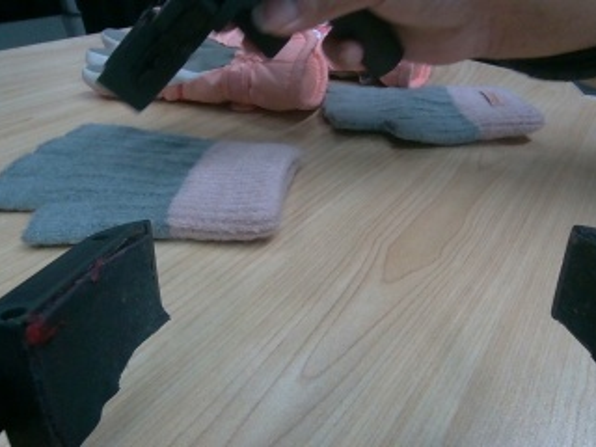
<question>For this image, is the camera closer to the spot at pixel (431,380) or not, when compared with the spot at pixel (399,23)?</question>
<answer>Yes.</answer>
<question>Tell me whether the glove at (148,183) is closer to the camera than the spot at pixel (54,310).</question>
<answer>No.</answer>
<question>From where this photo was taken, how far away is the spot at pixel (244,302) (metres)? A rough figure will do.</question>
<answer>That's 0.17 meters.</answer>
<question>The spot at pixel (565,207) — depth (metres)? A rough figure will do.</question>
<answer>The depth is 0.22 meters.</answer>
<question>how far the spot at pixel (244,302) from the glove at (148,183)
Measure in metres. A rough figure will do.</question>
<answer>Just about 0.09 meters.</answer>
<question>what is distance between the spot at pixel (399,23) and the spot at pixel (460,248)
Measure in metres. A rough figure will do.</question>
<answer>The distance is about 0.12 meters.</answer>
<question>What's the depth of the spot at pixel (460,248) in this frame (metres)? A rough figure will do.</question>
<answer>That's 0.19 meters.</answer>
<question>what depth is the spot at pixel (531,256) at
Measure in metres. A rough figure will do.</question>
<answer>The camera is 0.19 meters from the spot at pixel (531,256).</answer>
